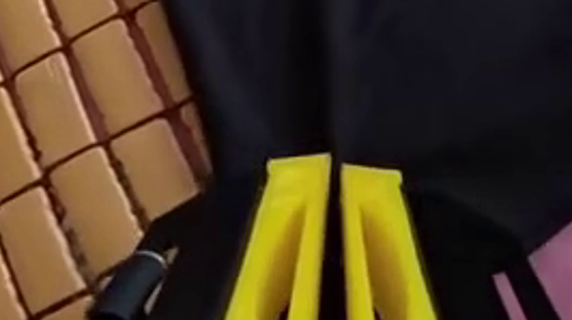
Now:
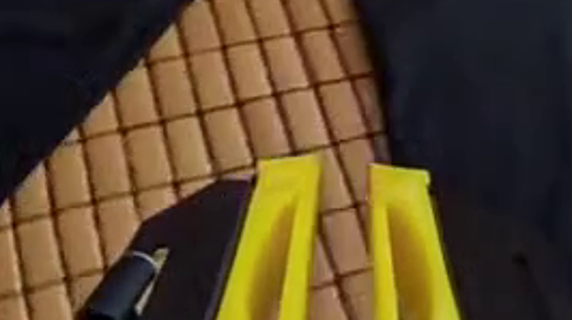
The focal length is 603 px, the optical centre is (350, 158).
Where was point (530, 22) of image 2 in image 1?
out of view
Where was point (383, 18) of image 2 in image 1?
out of view
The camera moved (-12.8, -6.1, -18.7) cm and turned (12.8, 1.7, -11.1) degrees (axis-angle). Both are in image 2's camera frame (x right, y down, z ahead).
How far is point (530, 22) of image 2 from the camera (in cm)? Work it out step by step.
Match in image 1: out of view, so can't triangulate
Depth ≈ 50.2 cm
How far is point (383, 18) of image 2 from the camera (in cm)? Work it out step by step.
Match in image 1: out of view, so can't triangulate
Depth ≈ 47.9 cm
